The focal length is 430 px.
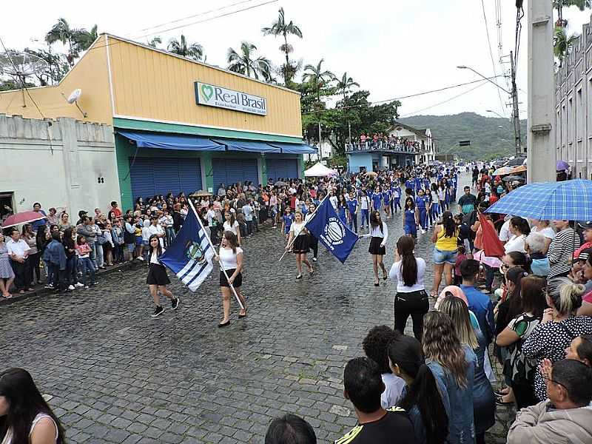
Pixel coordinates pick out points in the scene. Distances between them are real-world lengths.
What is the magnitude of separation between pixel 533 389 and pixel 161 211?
14.5m

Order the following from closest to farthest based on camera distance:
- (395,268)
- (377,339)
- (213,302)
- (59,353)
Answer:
(377,339)
(395,268)
(59,353)
(213,302)

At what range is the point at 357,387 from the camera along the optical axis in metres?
2.44

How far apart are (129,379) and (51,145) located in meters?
11.9

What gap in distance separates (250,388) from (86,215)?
9.21 m

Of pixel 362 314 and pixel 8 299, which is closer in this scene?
pixel 362 314

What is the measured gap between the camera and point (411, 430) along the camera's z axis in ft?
7.80

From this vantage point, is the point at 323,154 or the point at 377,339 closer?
the point at 377,339

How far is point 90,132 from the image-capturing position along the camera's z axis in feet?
53.8

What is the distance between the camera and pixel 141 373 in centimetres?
580

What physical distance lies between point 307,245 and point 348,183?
2260cm

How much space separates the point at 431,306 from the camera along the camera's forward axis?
7.84 metres

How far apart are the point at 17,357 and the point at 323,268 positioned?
22.7 feet

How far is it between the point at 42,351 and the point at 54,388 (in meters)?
1.63

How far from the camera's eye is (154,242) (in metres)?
8.05

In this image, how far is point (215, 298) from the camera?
30.0 feet

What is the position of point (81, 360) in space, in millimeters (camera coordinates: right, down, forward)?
(-3171, 2043, 6406)

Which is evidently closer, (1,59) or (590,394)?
(590,394)

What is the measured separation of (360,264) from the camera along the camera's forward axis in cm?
1162

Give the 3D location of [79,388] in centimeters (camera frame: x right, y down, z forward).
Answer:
(-275, 212, 551)

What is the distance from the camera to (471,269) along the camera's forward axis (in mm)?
4574

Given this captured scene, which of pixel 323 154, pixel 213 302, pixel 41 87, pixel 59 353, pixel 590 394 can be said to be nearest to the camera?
pixel 590 394

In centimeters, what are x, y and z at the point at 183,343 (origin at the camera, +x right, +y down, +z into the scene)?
(-174, 189, 671)
